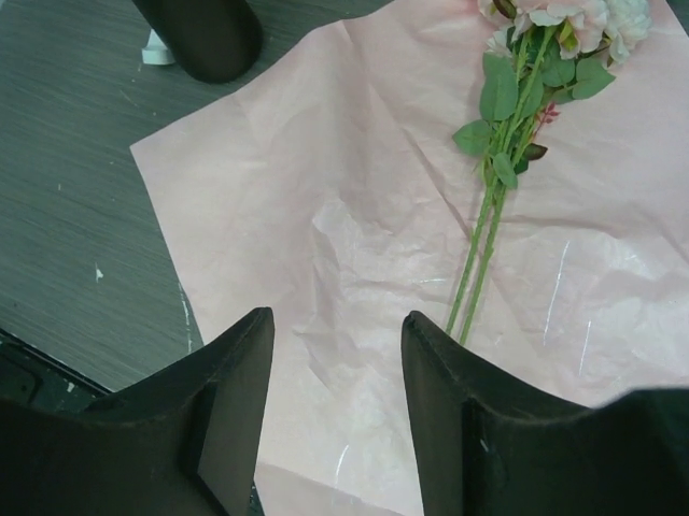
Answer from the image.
### If the black vase and the flower @ (629,24) traded places, would the black vase end up to the left or right of the flower @ (629,24)?
Right.

### To move the black vase toward the middle of the image, do I slide it right or left?
Right.

### Could the gripper sweep through the whole right half of the photo and hit the flower @ (629,24)?
Yes.

